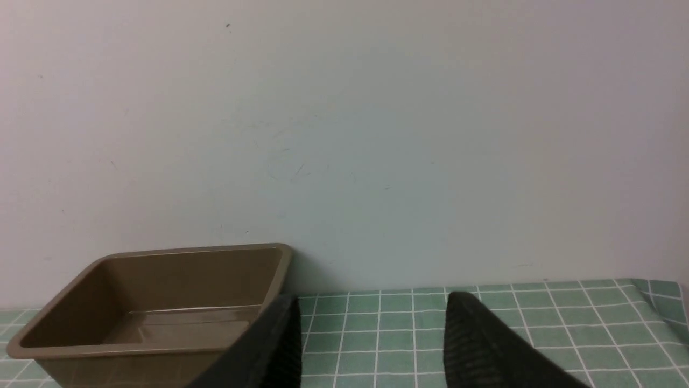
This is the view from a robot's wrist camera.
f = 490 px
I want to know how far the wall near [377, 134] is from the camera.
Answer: Approximately 64.2 centimeters.
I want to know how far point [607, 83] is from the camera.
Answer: Approximately 58.6 centimeters.
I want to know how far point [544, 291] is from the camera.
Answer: Approximately 68.4 centimeters.
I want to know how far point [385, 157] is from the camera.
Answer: Approximately 65.5 centimeters.
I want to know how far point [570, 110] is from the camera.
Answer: Approximately 60.4 centimeters.
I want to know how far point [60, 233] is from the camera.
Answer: Approximately 75.6 centimeters.
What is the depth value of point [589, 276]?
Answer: Approximately 69.9 centimeters.
